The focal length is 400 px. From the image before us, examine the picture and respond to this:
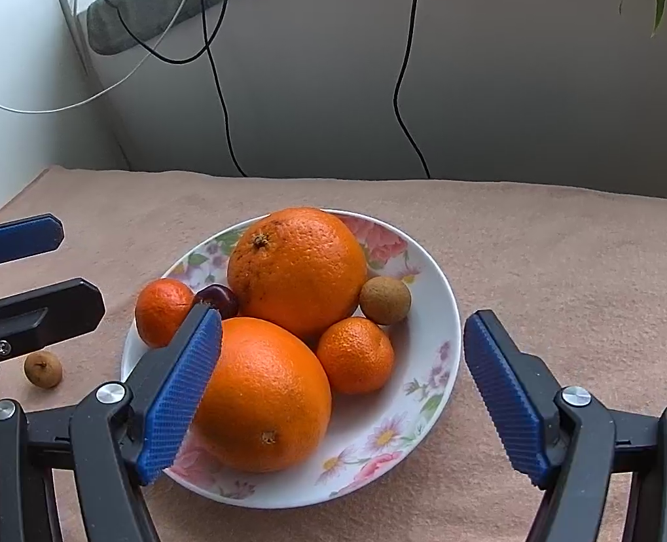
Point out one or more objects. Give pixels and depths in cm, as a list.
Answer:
- brown longan (385, 298): 19.1 cm
- flowered plate (379, 441): 16.0 cm
- peach cloth (599, 319): 19.4 cm

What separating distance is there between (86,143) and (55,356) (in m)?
0.448

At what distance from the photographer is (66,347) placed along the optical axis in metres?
0.251

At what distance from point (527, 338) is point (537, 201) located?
116 millimetres

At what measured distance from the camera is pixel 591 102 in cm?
32.5

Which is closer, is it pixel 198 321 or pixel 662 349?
pixel 198 321

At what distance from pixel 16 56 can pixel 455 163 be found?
2.004 feet

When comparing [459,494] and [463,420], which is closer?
[459,494]

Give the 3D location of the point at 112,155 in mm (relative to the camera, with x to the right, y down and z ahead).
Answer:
(-381, -184, 594)

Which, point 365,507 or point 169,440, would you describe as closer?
point 169,440

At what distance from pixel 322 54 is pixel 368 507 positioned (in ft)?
1.308

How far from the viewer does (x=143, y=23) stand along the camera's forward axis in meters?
0.401

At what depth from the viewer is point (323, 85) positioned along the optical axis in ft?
1.324

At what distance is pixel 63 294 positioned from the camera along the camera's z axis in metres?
0.107

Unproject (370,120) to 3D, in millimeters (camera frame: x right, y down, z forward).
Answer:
(41, -165, 420)

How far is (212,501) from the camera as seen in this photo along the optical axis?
0.554ft

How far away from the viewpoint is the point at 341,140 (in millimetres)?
449

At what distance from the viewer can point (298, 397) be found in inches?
5.64
